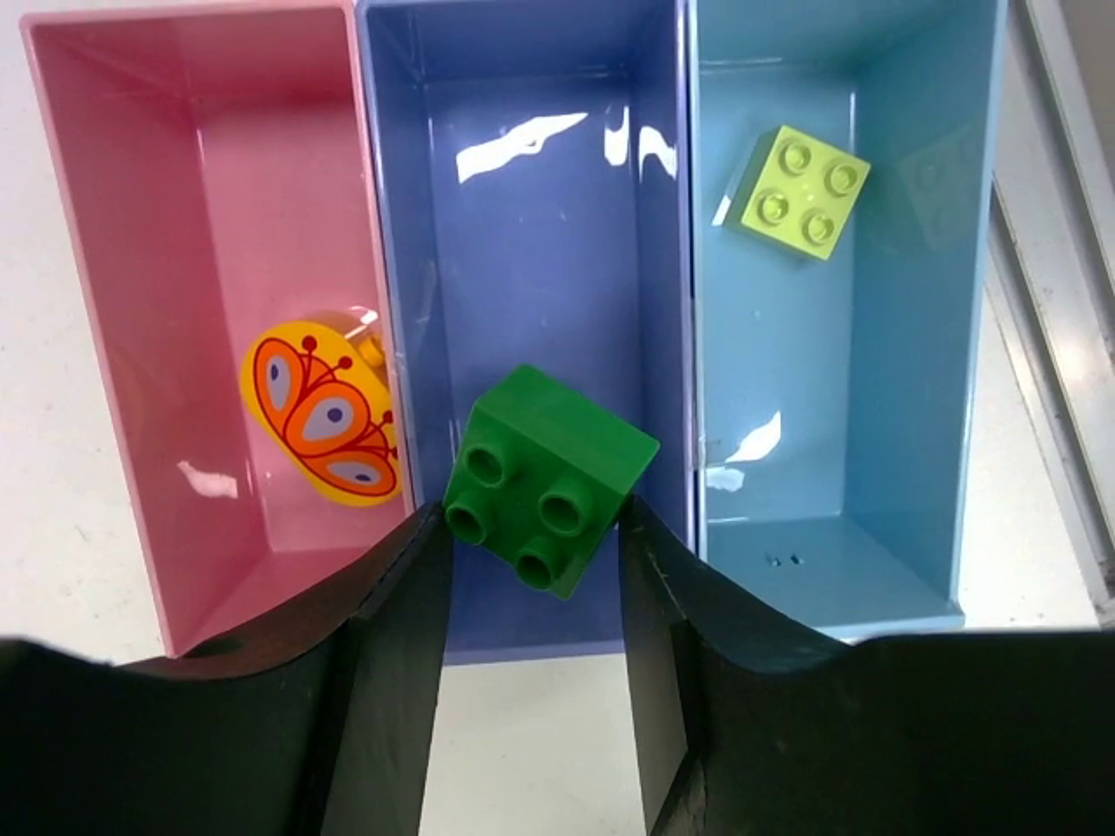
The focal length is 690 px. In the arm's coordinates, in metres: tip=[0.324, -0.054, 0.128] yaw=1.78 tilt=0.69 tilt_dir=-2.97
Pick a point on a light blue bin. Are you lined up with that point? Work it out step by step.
Light blue bin: at (833, 364)
Spot straight below the gripper: (536, 511)
Error right in the picture ~ 0.105 m
Error up in the picture ~ 0.020 m
Picture right, in the arm's axes = (cos(yaw), sin(yaw)) = (cos(1.78), sin(1.78)) = (-0.208, 0.978)
Picture up, in the arm's axes = (-sin(yaw), cos(yaw)) = (-0.978, -0.208)
Move = error right * picture right + error up * picture up = 0.105 * (-0.208, 0.978) + 0.020 * (-0.978, -0.208) = (-0.041, 0.099) m
Target = tip + move = (0.324, -0.054) + (-0.041, 0.099) = (0.283, 0.045) m
Distance to move = sqrt((-0.041)**2 + 0.099**2) = 0.107 m
Lined up (within 0.02 m)? 0.107 >= 0.02, so no
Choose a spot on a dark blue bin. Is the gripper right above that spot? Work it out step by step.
Dark blue bin: at (528, 121)
Spot straight below the gripper: (536, 511)
Error right in the picture ~ -0.002 m
Error up in the picture ~ 0.102 m
Picture right, in the arm's axes = (cos(yaw), sin(yaw)) = (cos(1.78), sin(1.78)) = (-0.208, 0.978)
Picture up, in the arm's axes = (-sin(yaw), cos(yaw)) = (-0.978, -0.208)
Move = error right * picture right + error up * picture up = -0.002 * (-0.208, 0.978) + 0.102 * (-0.978, -0.208) = (-0.099, -0.023) m
Target = tip + move = (0.324, -0.054) + (-0.099, -0.023) = (0.225, -0.077) m
Distance to move = sqrt((-0.099)**2 + (-0.023)**2) = 0.102 m
Lined up (within 0.02 m)? 0.102 >= 0.02, so no
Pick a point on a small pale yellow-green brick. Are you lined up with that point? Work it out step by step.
Small pale yellow-green brick: at (798, 190)
Spot straight below the gripper: (536, 511)
Error right in the picture ~ 0.082 m
Error up in the picture ~ 0.076 m
Picture right, in the arm's axes = (cos(yaw), sin(yaw)) = (cos(1.78), sin(1.78)) = (-0.208, 0.978)
Picture up, in the arm's axes = (-sin(yaw), cos(yaw)) = (-0.978, -0.208)
Move = error right * picture right + error up * picture up = 0.082 * (-0.208, 0.978) + 0.076 * (-0.978, -0.208) = (-0.091, 0.064) m
Target = tip + move = (0.324, -0.054) + (-0.091, 0.064) = (0.233, 0.010) m
Distance to move = sqrt((-0.091)**2 + 0.064**2) = 0.111 m
Lined up (within 0.02 m)? 0.111 >= 0.02, so no
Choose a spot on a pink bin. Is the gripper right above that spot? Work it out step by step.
Pink bin: at (206, 131)
Spot straight below the gripper: (536, 511)
Error right in the picture ~ -0.106 m
Error up in the picture ~ 0.100 m
Picture right, in the arm's axes = (cos(yaw), sin(yaw)) = (cos(1.78), sin(1.78)) = (-0.208, 0.978)
Picture up, in the arm's axes = (-sin(yaw), cos(yaw)) = (-0.978, -0.208)
Move = error right * picture right + error up * picture up = -0.106 * (-0.208, 0.978) + 0.100 * (-0.978, -0.208) = (-0.076, -0.124) m
Target = tip + move = (0.324, -0.054) + (-0.076, -0.124) = (0.248, -0.178) m
Distance to move = sqrt((-0.076)**2 + (-0.124)**2) = 0.145 m
Lined up (within 0.02 m)? 0.145 >= 0.02, so no
